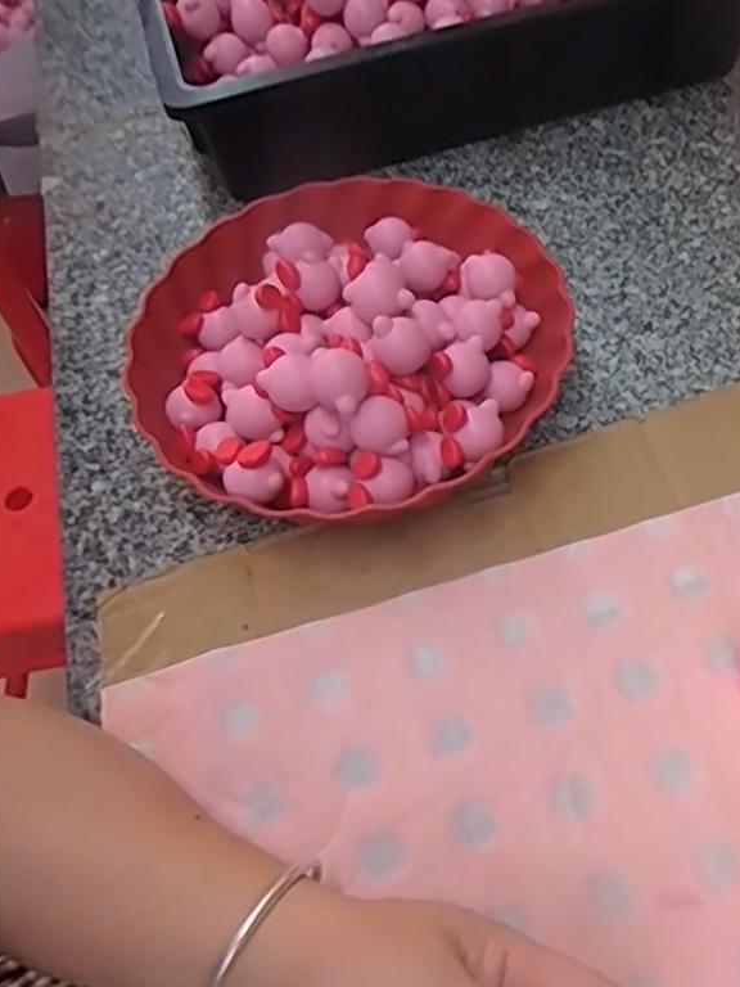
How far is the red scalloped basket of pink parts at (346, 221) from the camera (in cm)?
42.9
